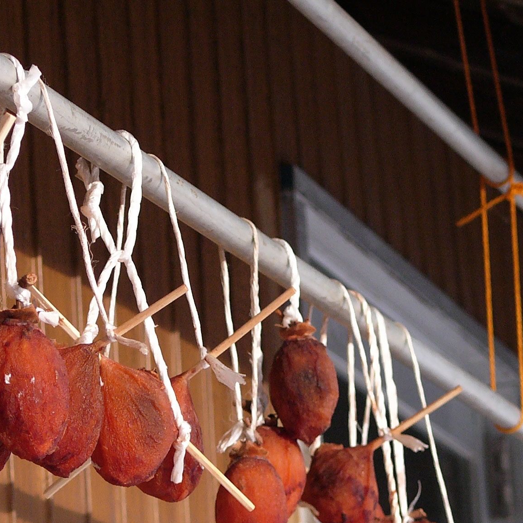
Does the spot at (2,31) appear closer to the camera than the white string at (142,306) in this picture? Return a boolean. false
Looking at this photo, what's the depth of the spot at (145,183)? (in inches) 44.0 inches
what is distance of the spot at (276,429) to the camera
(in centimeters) 117.4 centimeters
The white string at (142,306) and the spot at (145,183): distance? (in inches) 3.9 inches
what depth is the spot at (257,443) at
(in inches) 44.8 inches
